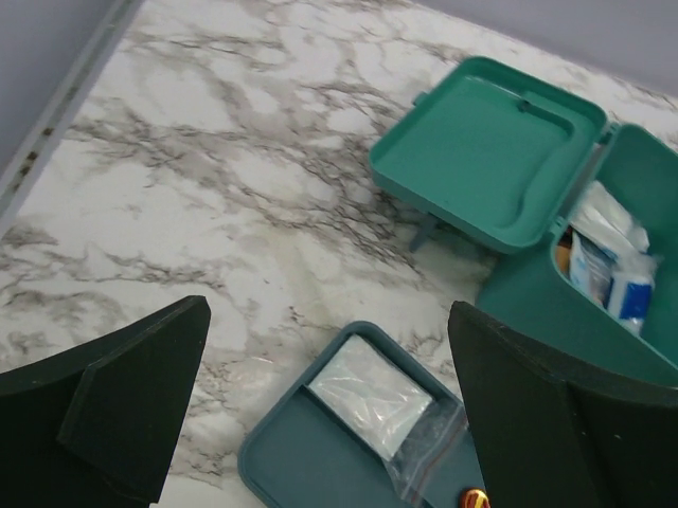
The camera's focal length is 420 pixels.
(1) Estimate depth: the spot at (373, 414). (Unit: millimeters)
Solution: 348
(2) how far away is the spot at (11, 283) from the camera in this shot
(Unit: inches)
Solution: 12.9
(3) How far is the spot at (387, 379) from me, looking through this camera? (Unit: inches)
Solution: 14.2
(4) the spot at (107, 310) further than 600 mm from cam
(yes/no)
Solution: No.
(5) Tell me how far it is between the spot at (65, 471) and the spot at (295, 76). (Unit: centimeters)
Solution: 48.2
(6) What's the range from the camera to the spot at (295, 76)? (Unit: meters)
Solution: 0.484
